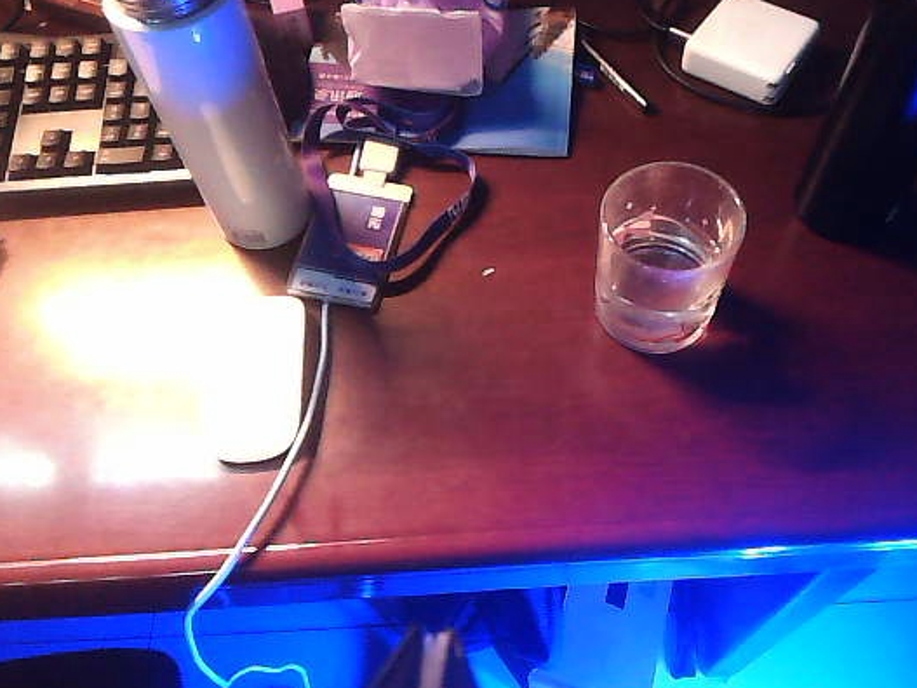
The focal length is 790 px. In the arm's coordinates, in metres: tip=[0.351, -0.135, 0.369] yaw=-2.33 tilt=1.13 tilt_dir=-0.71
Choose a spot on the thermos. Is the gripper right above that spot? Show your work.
Thermos: pixel (905, 72)
Going straight down, the gripper lands: below the picture
Gap right in the picture ≈ 0.198 m
Gap up in the picture ≈ 0.334 m
Picture right, in the arm's axes = (cos(yaw), sin(yaw)) = (cos(-2.33), sin(-2.33)) = (-0.688, -0.725)
Picture up, in the arm's axes = (-sin(yaw), cos(yaw)) = (0.725, -0.688)
Move = gap right · picture right + gap up · picture up = 0.198 · (-0.688, -0.725) + 0.334 · (0.725, -0.688) = (0.106, -0.373) m
Target = tip + move = (0.351, -0.135) + (0.106, -0.373) = (0.457, -0.508) m
Length of the move = √(0.106² + (-0.373)²) = 0.388 m
Lined up (within 0.02 m)? 0.388 ≥ 0.02, so no
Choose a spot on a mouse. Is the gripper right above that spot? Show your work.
Mouse: pixel (265, 378)
Going straight down, the gripper lands: below the picture
Gap right in the picture ≈ -0.168 m
Gap up in the picture ≈ 0.227 m
Picture right, in the arm's axes = (cos(yaw), sin(yaw)) = (cos(-2.33), sin(-2.33)) = (-0.688, -0.725)
Picture up, in the arm's axes = (-sin(yaw), cos(yaw)) = (0.725, -0.688)
Move = gap right · picture right + gap up · picture up = -0.168 · (-0.688, -0.725) + 0.227 · (0.725, -0.688) = (0.280, -0.034) m
Target = tip + move = (0.351, -0.135) + (0.280, -0.034) = (0.631, -0.169) m
Length of the move = √(0.280² + (-0.034)²) = 0.282 m
Lined up (within 0.02 m)? 0.282 ≥ 0.02, so no
